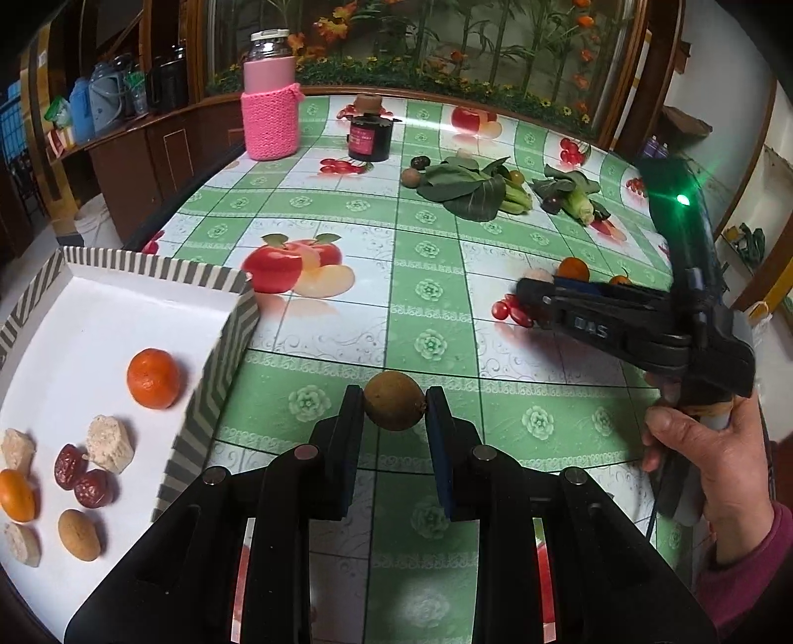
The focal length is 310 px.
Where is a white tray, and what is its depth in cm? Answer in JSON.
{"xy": [147, 307], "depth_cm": 16.6}
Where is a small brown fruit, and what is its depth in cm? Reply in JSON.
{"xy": [411, 177], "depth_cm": 31.0}
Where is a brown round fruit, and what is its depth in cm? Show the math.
Position in the image: (395, 403)
Endpoints: (371, 378), (416, 423)
Size in the image = sqrt((416 - 371)^2 + (423 - 378)^2) = 64 px
True size: about 2.5 cm
Distance = focal length * true size / size in the image = 310 * 2.5 / 64 = 12.1 cm
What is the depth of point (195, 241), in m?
0.229
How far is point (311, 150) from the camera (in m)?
0.378
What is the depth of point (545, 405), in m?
0.172
